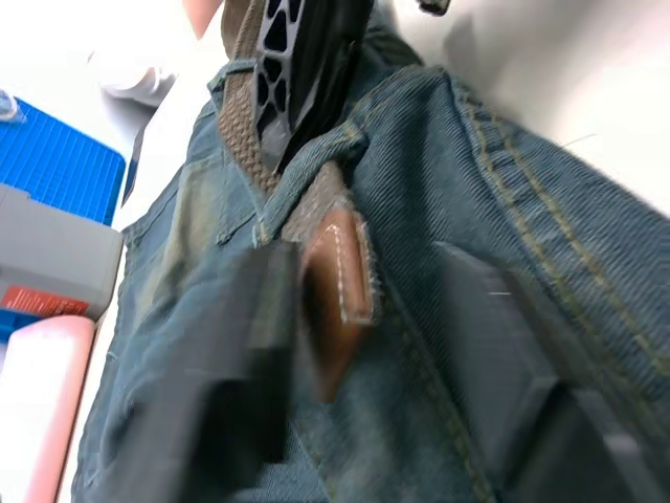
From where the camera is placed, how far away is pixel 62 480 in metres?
0.366

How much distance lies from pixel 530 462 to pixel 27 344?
0.518m

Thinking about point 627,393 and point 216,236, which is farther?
point 216,236

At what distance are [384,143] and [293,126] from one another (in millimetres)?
37

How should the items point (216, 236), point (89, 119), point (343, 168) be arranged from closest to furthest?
point (343, 168) → point (216, 236) → point (89, 119)

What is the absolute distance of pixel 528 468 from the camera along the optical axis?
0.064 metres

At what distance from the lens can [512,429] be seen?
6.3 cm

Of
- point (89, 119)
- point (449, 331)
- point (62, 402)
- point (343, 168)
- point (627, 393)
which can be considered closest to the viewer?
point (627, 393)

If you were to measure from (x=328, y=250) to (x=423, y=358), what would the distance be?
1.44 inches

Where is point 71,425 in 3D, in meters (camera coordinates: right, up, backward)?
(-0.251, -0.170, -0.395)

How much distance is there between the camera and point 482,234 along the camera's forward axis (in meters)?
0.102

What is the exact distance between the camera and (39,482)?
35.7 centimetres

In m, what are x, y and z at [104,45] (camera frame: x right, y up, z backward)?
(-0.399, 0.360, -0.718)

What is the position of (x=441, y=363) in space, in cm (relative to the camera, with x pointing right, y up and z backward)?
(2.6, -2.7, -9.8)

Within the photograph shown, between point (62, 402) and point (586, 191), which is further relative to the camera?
point (62, 402)

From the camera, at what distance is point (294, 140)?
145 mm

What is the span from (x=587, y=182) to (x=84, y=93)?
3.030ft

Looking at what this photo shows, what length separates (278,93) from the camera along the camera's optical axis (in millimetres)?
144

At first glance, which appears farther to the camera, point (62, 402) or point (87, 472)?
point (62, 402)

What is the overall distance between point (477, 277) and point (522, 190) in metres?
0.034

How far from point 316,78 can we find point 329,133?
21 millimetres

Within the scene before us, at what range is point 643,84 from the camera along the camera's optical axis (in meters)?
0.104

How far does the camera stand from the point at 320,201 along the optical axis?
116 mm
